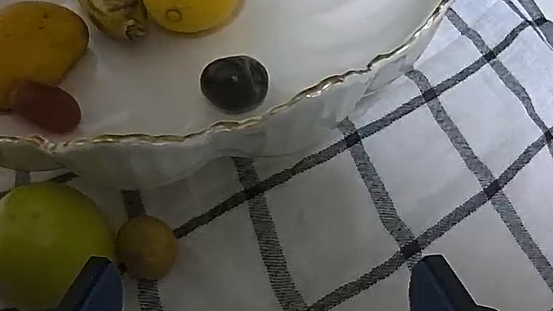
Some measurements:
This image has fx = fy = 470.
Between the apple at (46,245) and the small brown fruit at (146,246), which has the larger pixel column number, counting from the image's left edge: the small brown fruit at (146,246) or the apple at (46,245)? The small brown fruit.
Reading the objects left to right like words in a sentence, does the small brown fruit at (146,246) come before or after the apple at (46,245)? After.
